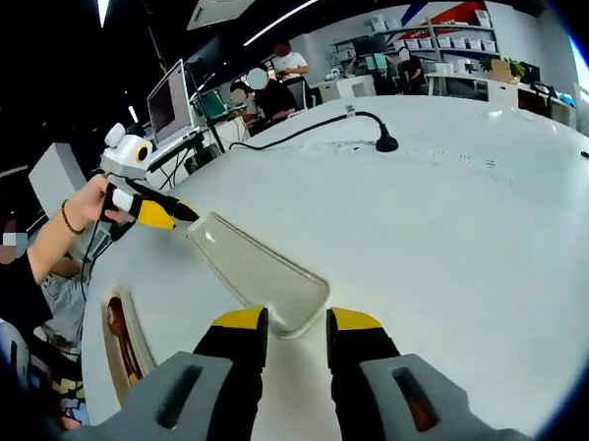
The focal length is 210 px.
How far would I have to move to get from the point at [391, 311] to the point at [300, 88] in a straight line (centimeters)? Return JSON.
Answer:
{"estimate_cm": 241.6}
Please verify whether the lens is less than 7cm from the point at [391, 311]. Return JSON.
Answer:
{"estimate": false}
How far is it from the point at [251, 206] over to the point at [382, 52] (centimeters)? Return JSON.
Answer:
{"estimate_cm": 364.6}
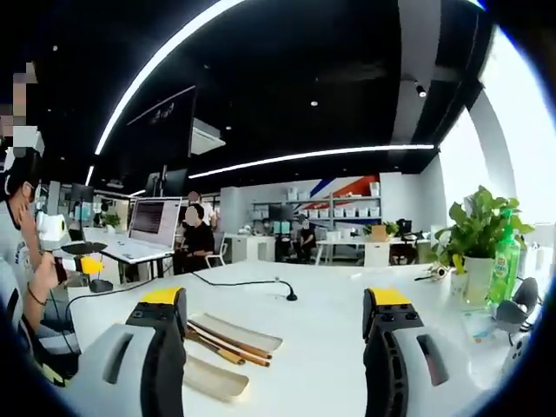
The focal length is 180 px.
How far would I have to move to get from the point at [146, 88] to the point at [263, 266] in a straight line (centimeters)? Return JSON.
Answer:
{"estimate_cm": 282.5}
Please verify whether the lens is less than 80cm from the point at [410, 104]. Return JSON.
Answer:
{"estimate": false}
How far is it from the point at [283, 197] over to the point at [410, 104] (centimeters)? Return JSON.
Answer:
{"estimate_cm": 419.7}
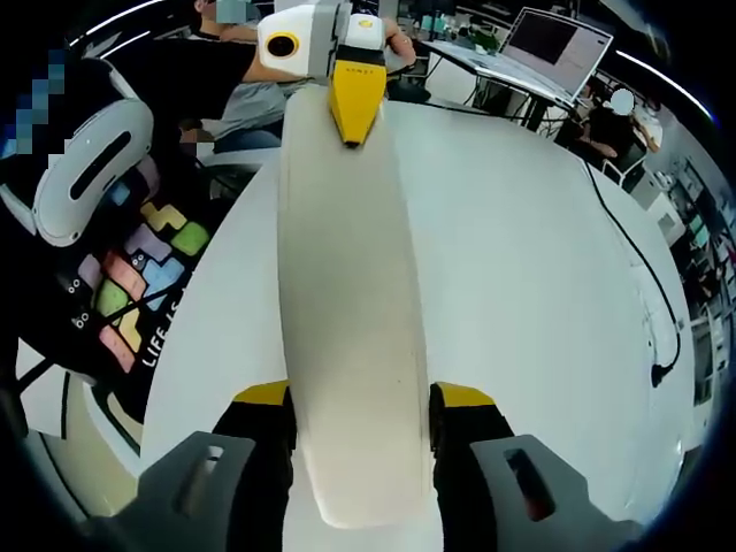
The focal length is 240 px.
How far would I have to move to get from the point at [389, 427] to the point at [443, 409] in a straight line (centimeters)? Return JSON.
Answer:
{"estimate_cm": 2.2}
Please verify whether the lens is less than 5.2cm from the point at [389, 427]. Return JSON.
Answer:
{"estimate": false}
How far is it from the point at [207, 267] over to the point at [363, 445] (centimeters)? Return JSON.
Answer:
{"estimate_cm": 18.3}
